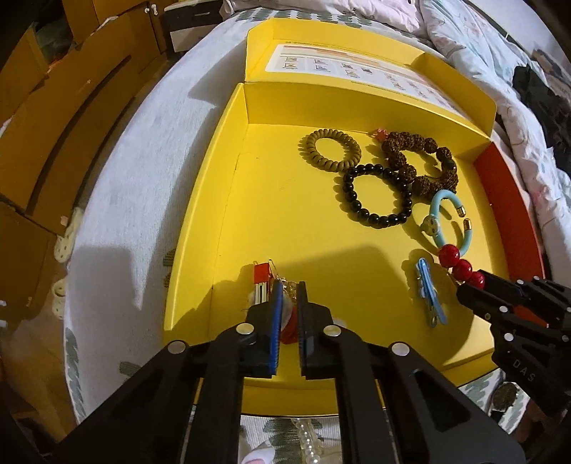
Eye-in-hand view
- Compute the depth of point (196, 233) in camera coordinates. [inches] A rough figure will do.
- That's 5 inches.
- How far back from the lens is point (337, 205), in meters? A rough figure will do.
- 0.18 meters, roughly.
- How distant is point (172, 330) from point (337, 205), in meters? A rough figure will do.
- Just about 0.15 meters.
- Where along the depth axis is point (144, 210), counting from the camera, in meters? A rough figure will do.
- Roughly 0.17 meters from the viewpoint.
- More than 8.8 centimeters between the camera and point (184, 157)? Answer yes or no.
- Yes
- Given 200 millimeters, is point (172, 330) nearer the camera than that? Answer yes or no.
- Yes
